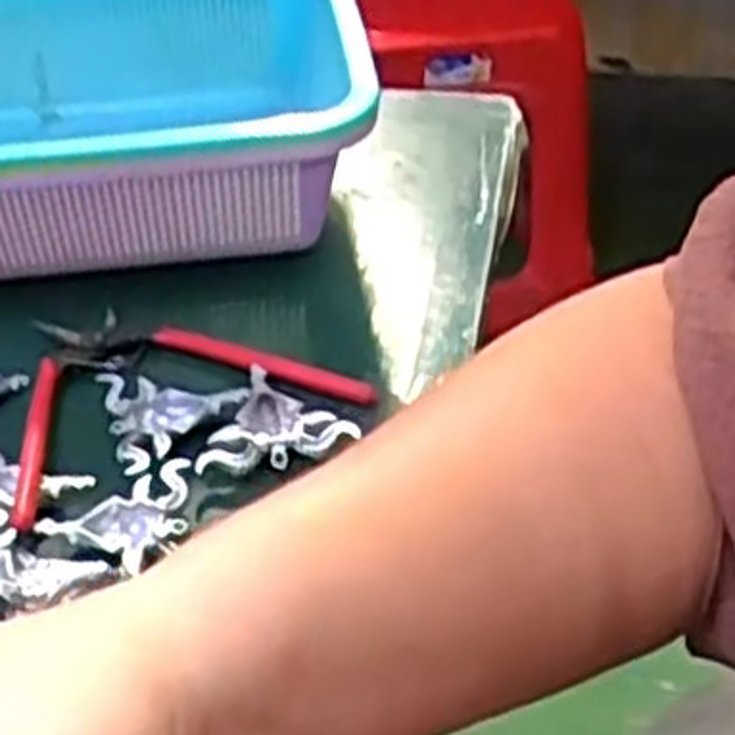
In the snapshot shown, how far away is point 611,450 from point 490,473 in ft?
0.10

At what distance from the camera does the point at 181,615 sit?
0.23m

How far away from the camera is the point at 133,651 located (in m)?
0.22

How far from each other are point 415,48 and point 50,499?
0.93 metres

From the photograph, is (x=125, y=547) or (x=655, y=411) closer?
(x=655, y=411)

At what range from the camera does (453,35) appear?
1.32m

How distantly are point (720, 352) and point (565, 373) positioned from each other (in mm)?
36

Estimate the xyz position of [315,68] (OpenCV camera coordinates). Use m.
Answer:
(-0.023, -0.131, 0.582)

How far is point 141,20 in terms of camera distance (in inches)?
25.46

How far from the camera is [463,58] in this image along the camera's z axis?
4.262 feet

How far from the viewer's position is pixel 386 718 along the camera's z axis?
267mm

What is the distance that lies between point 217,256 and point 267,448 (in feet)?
0.42

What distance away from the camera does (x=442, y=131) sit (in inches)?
26.22

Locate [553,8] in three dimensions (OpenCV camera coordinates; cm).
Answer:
(16.9, -32.7, 123.4)

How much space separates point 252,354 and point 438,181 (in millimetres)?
168

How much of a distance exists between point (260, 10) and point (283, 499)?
0.40 metres

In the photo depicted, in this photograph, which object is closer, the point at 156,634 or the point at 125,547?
the point at 156,634

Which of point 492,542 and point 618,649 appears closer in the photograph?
point 492,542

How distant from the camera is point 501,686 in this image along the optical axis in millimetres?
298

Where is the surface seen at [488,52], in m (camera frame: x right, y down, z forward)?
(0.119, -0.313, 1.336)

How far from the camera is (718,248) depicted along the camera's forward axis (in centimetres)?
32.0

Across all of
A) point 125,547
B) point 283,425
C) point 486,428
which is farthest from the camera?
point 283,425

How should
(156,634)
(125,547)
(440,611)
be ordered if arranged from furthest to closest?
(125,547) > (440,611) > (156,634)
